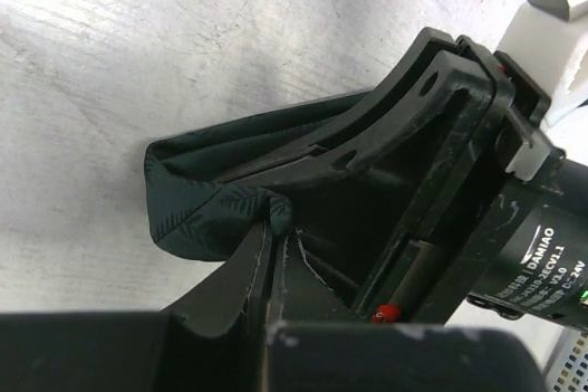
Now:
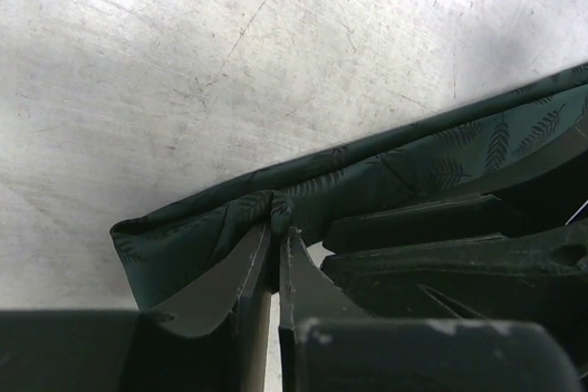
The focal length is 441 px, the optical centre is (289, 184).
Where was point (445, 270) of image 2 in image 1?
moved
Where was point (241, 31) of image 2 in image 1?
out of view
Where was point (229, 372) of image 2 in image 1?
on the gripper
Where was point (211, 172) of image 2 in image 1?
[222, 105]
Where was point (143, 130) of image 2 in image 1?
[172, 63]
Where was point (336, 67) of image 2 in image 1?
[323, 29]
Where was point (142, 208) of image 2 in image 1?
[167, 129]
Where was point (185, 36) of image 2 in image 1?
out of view
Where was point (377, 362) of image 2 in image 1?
on the gripper
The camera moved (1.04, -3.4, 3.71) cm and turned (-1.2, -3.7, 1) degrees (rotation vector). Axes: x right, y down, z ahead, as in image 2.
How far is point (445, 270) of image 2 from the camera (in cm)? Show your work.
In image 1: it moved, so can't triangulate
Estimated depth ≈ 13.8 cm
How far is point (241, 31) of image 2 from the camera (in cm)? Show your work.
In image 1: out of view, so can't triangulate
Estimated depth ≈ 14.6 cm
